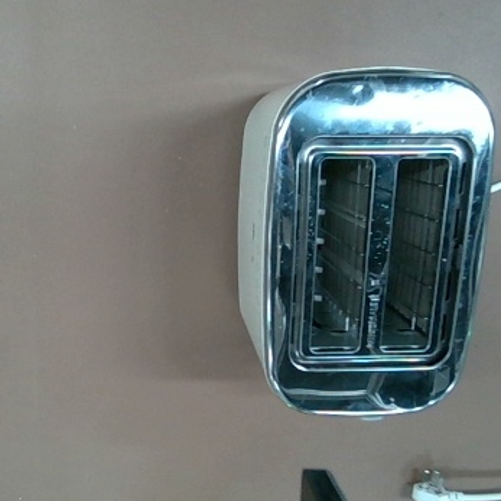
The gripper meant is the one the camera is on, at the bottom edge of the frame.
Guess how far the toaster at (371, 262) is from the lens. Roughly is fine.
40 centimetres
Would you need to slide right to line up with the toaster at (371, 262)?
yes
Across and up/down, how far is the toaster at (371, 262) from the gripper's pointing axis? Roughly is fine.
right: 15 centimetres, up: 4 centimetres
